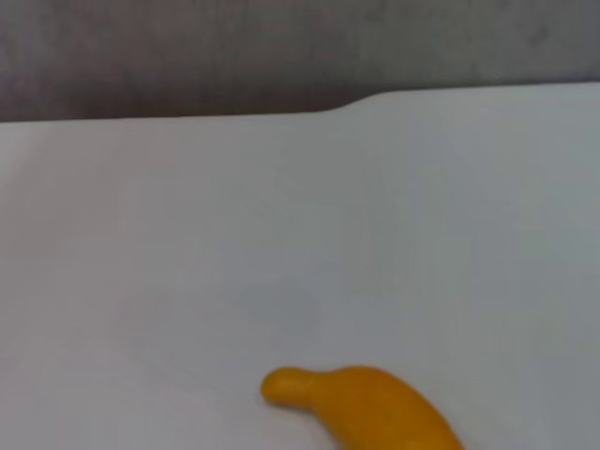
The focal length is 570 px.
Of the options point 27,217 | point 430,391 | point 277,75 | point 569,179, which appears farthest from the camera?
point 277,75

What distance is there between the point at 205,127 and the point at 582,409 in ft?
0.951

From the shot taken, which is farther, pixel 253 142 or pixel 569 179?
pixel 253 142

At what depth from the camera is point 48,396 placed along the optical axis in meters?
0.287

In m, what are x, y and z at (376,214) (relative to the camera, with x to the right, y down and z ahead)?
(0.042, -0.007, 0.337)

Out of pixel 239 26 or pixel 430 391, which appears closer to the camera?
pixel 430 391

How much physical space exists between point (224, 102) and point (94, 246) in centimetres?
17.1

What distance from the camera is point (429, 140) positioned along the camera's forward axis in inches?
14.58

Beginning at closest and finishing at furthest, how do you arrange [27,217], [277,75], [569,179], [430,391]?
[430,391]
[569,179]
[27,217]
[277,75]

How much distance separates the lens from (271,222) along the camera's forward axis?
1.127 ft

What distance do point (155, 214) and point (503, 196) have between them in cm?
21.4

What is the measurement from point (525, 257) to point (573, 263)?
24mm

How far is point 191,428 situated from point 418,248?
15.1 cm

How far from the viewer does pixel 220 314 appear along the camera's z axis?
307 millimetres

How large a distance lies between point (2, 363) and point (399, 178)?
24.7cm

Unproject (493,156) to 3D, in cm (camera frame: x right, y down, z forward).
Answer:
(11.7, -4.4, 35.6)

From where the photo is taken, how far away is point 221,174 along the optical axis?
37.5 cm

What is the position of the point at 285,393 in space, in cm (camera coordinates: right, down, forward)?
(-1.0, 7.8, 26.5)

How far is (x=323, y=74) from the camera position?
434 millimetres

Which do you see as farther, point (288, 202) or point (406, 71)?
point (406, 71)

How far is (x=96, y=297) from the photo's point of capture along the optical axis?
325 millimetres

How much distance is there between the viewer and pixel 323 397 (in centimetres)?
25.4

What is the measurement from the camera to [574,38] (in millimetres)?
391
